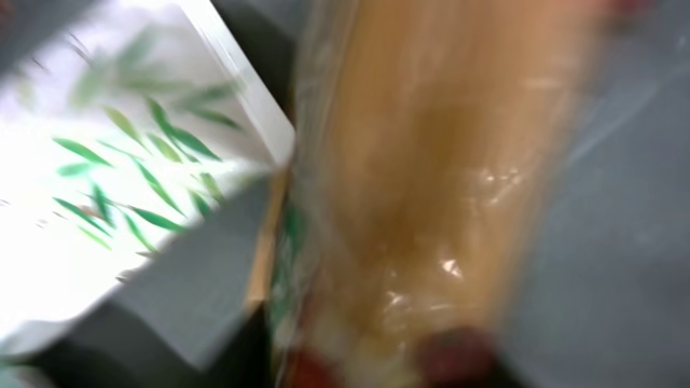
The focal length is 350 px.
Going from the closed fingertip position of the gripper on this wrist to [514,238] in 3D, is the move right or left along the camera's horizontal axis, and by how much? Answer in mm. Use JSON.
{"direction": "right", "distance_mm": 50}

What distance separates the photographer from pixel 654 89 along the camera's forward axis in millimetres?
90

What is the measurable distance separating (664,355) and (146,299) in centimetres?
15.6

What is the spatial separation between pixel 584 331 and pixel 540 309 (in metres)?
0.013

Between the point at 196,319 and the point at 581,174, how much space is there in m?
0.126

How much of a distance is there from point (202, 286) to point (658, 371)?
137mm

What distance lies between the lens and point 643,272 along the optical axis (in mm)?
93

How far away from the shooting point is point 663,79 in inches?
3.50

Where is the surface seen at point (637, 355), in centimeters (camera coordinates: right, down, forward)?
(8.1, 4.4, 9.6)

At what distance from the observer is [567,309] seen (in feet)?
0.328

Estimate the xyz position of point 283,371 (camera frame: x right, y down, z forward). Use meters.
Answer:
(-0.011, 0.031, 0.061)

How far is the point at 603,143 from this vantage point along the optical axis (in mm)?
95

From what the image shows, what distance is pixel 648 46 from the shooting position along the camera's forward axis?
0.089 metres

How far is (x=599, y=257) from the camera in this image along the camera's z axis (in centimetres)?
9.6

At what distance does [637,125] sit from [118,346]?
0.579 feet

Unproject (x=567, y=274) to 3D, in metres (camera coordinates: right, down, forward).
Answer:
(0.063, 0.023, 0.099)

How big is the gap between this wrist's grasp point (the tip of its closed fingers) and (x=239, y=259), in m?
0.041

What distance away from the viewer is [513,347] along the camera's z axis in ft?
0.341

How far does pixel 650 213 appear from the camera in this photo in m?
0.092

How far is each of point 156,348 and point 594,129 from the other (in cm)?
15.4

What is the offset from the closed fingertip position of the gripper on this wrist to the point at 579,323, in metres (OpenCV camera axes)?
(0.068, 0.003, 0.004)
